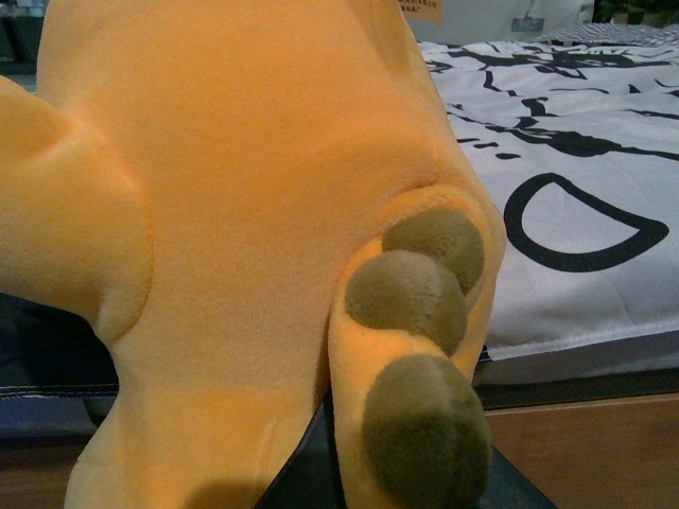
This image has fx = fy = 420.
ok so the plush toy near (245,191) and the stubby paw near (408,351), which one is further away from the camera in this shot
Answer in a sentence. The plush toy is further.
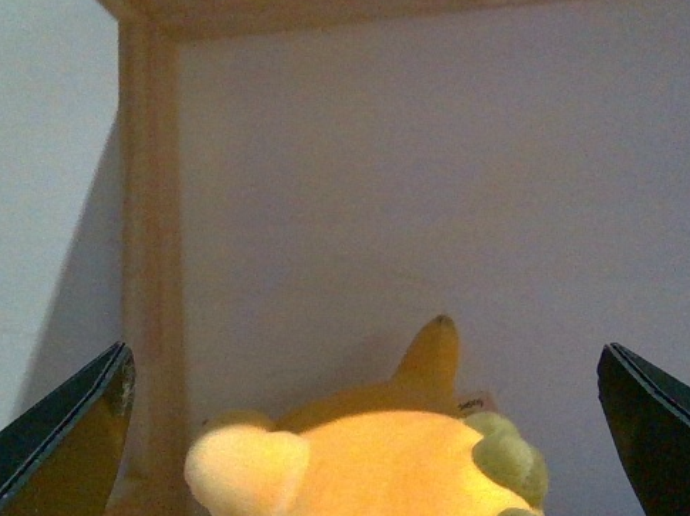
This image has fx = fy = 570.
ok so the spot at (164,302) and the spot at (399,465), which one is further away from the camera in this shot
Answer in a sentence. The spot at (164,302) is further.
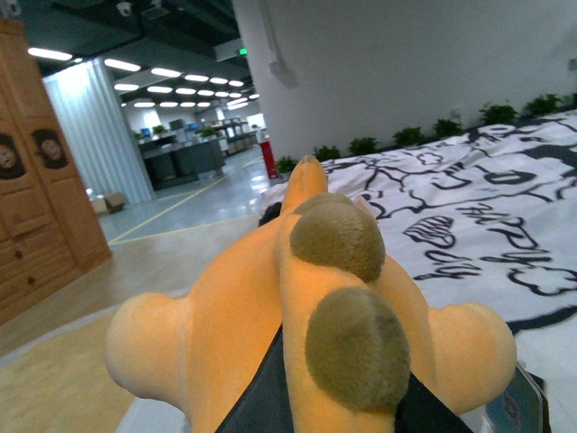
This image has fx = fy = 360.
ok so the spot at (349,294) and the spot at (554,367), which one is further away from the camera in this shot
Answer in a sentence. The spot at (554,367) is further.
